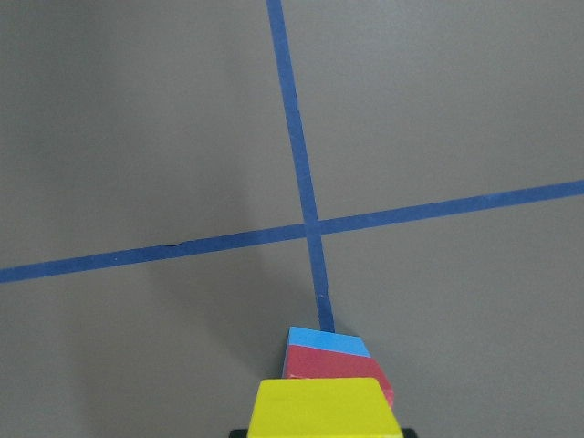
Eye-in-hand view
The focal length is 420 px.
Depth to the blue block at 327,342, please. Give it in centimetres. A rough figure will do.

27 centimetres

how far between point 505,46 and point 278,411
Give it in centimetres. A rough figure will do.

28 centimetres

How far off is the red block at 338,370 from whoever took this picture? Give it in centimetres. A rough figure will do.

22 centimetres

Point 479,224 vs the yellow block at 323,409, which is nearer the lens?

the yellow block at 323,409

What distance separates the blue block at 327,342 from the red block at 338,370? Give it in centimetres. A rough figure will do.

4 centimetres

